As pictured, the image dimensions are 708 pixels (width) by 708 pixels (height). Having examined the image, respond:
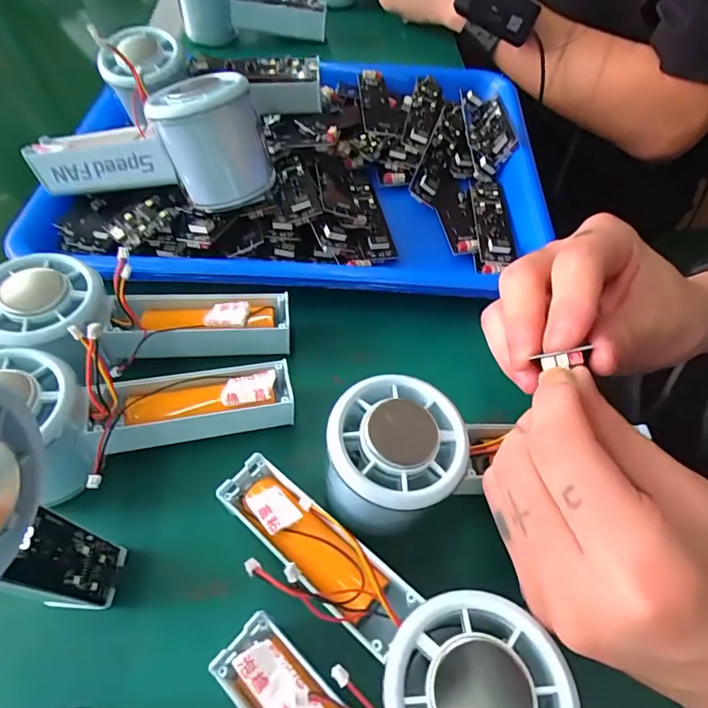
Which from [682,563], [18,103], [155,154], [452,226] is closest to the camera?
[682,563]

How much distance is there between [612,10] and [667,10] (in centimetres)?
5.7

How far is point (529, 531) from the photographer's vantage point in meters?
0.149

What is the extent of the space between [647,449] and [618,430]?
0.010m

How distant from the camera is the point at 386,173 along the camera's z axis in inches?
13.81

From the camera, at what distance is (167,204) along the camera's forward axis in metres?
0.300

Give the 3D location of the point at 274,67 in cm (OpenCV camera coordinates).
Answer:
(-5.7, -20.6, 33.9)

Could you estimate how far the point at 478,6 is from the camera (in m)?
0.410

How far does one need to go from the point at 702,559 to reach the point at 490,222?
238 mm

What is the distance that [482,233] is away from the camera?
31.1cm

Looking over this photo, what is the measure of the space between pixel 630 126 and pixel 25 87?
940 mm

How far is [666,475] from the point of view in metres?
0.154

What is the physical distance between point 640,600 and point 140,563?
20.1cm

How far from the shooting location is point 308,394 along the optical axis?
10.49 inches

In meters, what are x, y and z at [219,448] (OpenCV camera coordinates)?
(-0.069, 0.048, 0.242)

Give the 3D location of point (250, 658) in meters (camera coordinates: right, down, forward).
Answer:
(-0.037, 0.110, 0.171)

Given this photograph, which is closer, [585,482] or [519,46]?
[585,482]

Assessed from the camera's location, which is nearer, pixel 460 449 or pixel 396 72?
pixel 460 449

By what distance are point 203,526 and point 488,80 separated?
40.3 centimetres

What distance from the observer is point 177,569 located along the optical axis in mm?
218

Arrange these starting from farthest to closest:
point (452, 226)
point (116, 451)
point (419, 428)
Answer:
point (452, 226) > point (116, 451) > point (419, 428)

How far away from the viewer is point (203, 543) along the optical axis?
0.223 meters
